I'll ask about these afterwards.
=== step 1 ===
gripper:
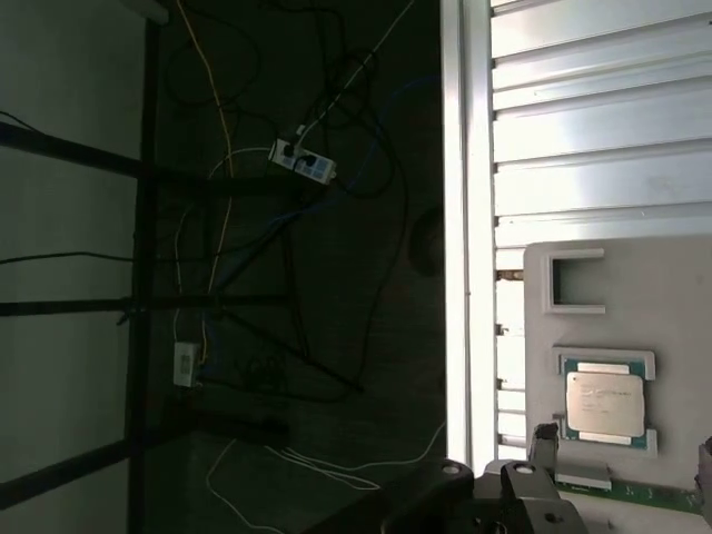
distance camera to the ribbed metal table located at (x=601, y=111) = 27.8 centimetres
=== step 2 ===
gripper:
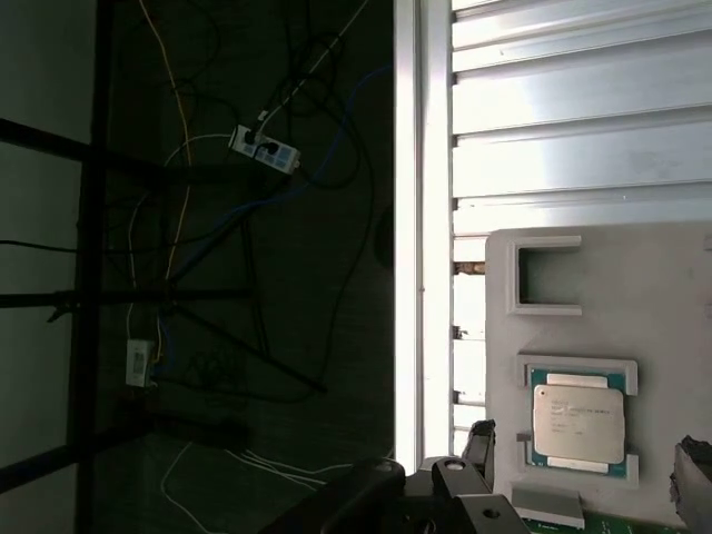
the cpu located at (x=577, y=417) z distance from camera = 21.1 centimetres
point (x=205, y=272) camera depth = 123.1 centimetres
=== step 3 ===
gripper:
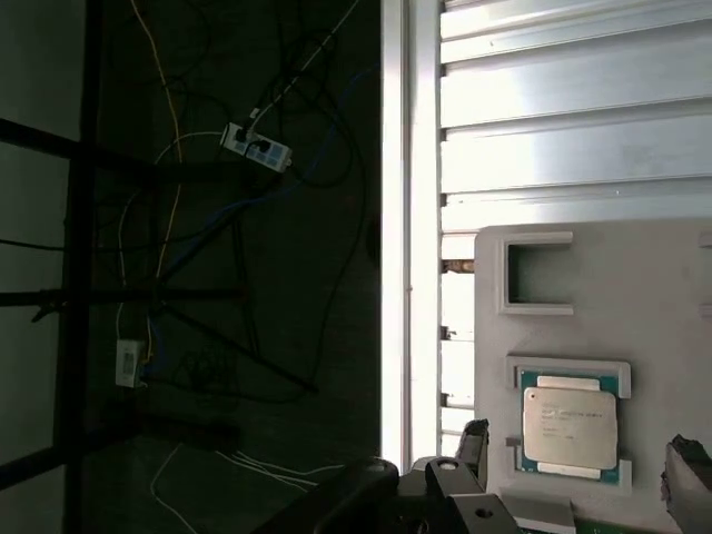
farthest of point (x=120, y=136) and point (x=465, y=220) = point (x=120, y=136)
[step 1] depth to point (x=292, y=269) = 121.0 centimetres
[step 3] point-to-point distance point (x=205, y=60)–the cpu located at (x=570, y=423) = 132.6 centimetres
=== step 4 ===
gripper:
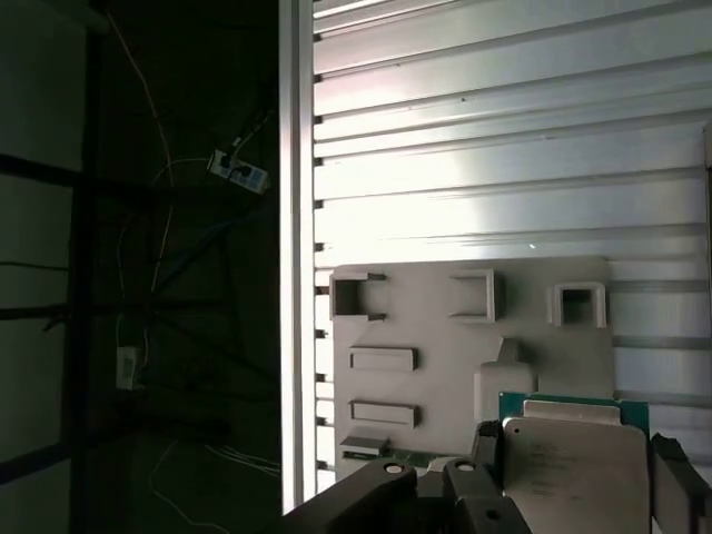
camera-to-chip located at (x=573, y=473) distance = 13.7 centimetres
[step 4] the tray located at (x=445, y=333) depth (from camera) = 33.0 centimetres
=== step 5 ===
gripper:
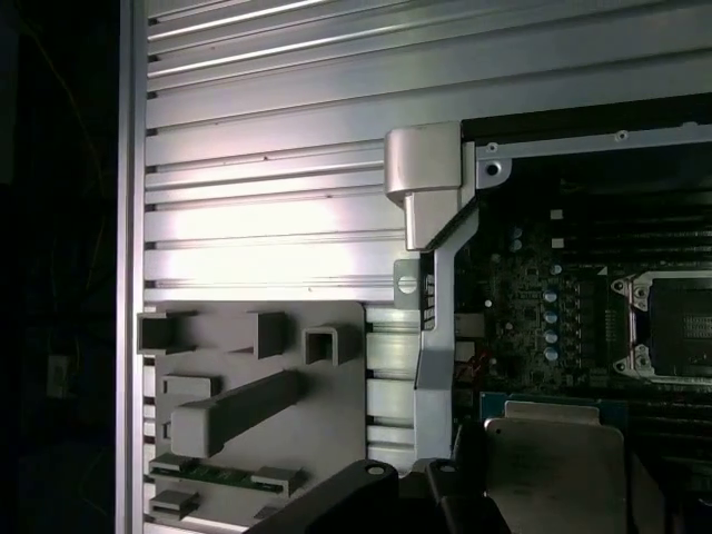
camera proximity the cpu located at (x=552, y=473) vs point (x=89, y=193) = the cpu located at (x=552, y=473)
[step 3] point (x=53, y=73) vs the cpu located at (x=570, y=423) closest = the cpu located at (x=570, y=423)
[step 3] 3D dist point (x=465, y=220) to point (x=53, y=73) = 140.5 centimetres
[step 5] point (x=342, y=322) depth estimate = 35.7 centimetres
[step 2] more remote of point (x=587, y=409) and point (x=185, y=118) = point (x=185, y=118)
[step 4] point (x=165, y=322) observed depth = 139.0 centimetres
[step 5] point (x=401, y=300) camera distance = 20.5 centimetres
